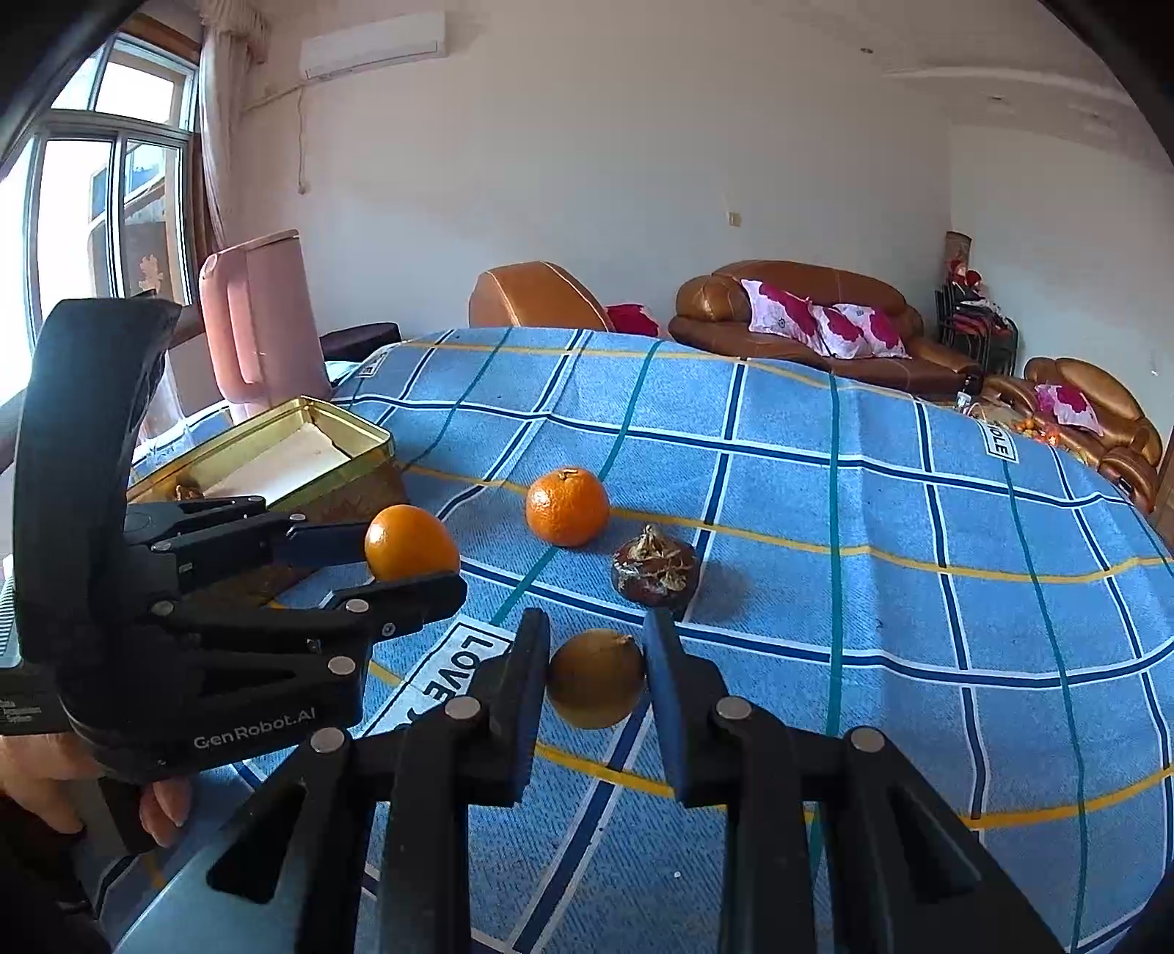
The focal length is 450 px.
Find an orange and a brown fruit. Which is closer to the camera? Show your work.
Orange: at (569, 508), depth ≈ 23.7 cm
Brown fruit: at (596, 671), depth ≈ 10.9 cm
Compare the depths: 10.9 < 23.7
Answer: brown fruit
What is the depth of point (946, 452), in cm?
25.8
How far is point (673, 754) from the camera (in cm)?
7.3
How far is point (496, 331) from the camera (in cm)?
43.2
